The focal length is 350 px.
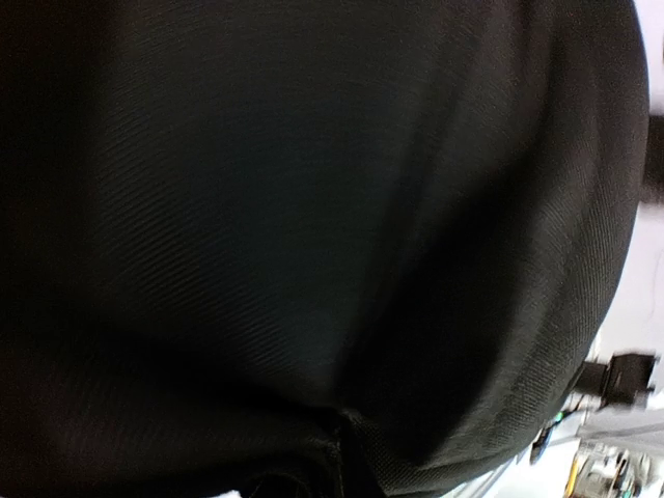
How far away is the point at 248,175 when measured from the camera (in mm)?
73

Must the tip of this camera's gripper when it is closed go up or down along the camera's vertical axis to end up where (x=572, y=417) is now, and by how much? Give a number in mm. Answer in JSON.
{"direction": "down", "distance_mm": 293}

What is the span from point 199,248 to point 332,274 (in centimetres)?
3.3

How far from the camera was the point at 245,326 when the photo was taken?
7.7 cm

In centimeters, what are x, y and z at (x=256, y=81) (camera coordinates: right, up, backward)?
(-1.4, 3.5, -7.0)

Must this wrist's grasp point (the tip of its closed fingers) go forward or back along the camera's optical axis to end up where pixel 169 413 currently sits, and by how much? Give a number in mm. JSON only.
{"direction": "back", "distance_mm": 28}

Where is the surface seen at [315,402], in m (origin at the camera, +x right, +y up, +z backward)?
(-0.002, -0.043, -0.089)

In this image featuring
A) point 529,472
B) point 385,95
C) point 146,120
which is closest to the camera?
point 146,120

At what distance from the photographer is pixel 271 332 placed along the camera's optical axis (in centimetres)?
8.0

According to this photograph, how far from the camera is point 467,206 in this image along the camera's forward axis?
0.103m

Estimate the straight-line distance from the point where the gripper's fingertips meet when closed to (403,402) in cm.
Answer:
2.3

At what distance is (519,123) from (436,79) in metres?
0.038

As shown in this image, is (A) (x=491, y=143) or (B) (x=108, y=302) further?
(A) (x=491, y=143)

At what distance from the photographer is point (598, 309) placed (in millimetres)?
108

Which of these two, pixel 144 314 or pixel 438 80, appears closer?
pixel 144 314

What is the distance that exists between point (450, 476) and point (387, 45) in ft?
0.447

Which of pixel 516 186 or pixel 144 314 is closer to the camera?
pixel 144 314

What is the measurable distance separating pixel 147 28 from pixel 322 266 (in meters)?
0.067

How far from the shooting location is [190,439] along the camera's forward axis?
0.216 feet

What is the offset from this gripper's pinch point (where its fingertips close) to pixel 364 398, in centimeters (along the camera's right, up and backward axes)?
(1.2, 0.7, -0.1)

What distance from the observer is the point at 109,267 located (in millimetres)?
63

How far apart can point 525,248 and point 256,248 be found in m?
0.081

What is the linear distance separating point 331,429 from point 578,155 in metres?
0.121

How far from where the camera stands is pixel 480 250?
0.102 m

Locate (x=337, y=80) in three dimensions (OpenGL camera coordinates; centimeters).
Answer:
(0.3, 3.9, -7.8)

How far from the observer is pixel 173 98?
63 millimetres

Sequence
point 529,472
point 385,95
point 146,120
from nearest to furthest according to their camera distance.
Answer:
point 146,120
point 385,95
point 529,472
